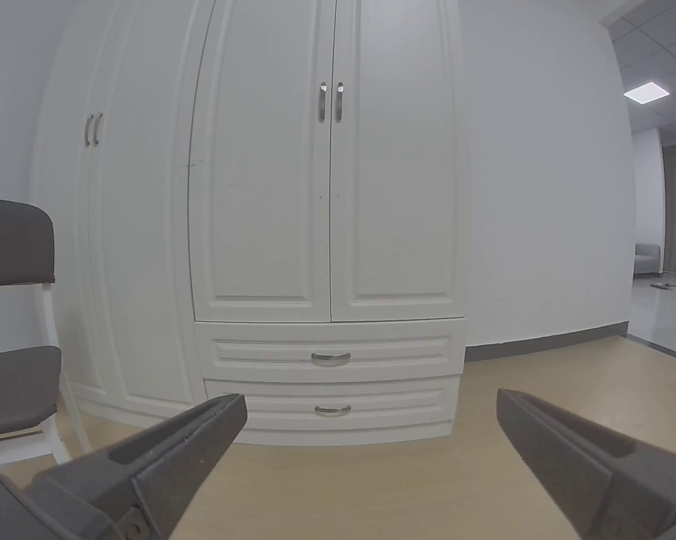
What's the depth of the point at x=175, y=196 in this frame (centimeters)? It's about 70.6 cm away.
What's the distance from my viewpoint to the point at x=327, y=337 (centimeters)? 74.6 cm, roughly.
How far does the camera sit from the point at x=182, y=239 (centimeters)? Roughly 72.3 cm from the viewpoint.
